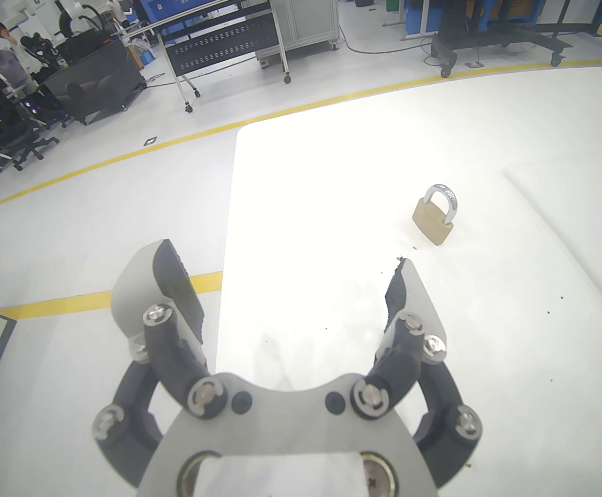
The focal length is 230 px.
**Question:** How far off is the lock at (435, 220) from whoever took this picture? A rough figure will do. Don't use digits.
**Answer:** Twenty-three centimetres

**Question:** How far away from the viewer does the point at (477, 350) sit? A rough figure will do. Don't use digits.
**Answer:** Nineteen centimetres

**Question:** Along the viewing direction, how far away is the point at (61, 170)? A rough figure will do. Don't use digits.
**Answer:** Two hundred thirty centimetres

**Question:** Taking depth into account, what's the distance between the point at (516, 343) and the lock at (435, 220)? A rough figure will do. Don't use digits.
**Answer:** Thirteen centimetres

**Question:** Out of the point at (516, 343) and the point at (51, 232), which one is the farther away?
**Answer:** The point at (51, 232)

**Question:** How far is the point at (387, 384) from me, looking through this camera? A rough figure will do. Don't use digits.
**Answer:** Six centimetres

